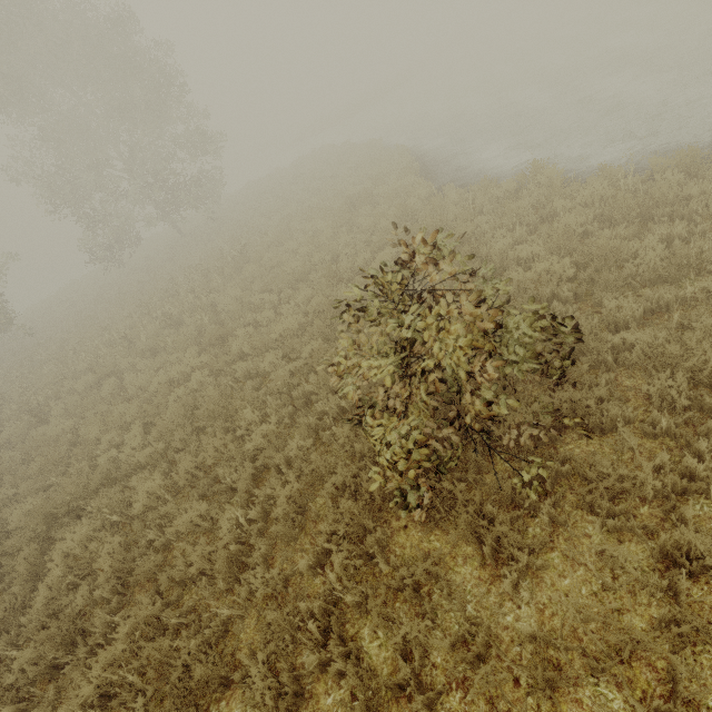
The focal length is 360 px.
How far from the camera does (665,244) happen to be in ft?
17.6

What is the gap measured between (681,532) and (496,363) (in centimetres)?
205

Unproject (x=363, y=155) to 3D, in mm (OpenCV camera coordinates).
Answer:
(403, -11202, 19859)

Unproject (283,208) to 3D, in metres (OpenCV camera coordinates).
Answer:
(-3.88, -7.84, 18.94)

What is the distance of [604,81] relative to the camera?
13.9 meters

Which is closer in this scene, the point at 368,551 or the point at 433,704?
the point at 433,704

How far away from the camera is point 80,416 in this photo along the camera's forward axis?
33.6 ft

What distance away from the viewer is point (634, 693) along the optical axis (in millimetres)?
2664

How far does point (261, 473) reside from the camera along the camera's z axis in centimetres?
592

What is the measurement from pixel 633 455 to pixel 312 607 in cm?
379

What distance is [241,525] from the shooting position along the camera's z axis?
514 cm

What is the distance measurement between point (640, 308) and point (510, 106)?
55.0 ft

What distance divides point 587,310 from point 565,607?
382 centimetres

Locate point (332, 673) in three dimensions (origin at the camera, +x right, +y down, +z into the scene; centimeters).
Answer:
(-23, 301, 338)

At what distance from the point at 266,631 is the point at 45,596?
4.30 meters

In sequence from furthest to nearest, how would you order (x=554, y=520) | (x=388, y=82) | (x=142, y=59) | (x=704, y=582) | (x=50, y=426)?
(x=388, y=82) → (x=142, y=59) → (x=50, y=426) → (x=554, y=520) → (x=704, y=582)

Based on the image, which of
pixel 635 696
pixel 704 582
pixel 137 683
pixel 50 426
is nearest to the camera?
pixel 635 696

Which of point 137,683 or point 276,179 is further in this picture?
point 276,179

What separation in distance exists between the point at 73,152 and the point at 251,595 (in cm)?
2618

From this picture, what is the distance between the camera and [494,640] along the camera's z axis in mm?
3207

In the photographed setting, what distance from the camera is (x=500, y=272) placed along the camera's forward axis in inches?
273

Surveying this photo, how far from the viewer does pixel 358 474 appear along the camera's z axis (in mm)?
4895

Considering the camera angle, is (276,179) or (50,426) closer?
(50,426)
